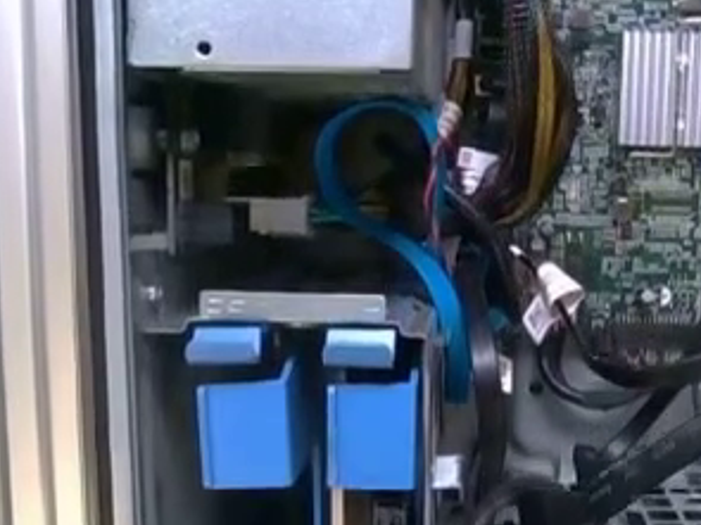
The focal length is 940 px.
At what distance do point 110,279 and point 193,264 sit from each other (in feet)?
0.108

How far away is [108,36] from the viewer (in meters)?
0.209

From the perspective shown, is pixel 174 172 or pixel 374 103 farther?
pixel 374 103

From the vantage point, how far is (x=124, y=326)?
21.8 centimetres

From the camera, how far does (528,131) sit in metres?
0.276

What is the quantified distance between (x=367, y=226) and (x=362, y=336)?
0.064 m

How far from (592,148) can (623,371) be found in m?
0.085

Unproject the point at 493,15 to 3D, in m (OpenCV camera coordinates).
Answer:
(0.052, -0.089, 0.340)

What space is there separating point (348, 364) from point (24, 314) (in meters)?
0.214

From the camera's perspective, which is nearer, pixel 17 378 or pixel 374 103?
pixel 374 103

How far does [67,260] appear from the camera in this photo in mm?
392

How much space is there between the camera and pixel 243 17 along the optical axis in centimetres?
20.8

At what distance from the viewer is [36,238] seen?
39.2 cm

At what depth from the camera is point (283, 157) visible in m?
0.291

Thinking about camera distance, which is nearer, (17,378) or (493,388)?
(493,388)

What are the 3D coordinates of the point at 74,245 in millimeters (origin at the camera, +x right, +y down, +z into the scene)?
(-108, -6, 391)

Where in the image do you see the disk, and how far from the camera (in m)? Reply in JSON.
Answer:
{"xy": [376, 428], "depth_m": 0.223}

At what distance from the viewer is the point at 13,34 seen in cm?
38.6
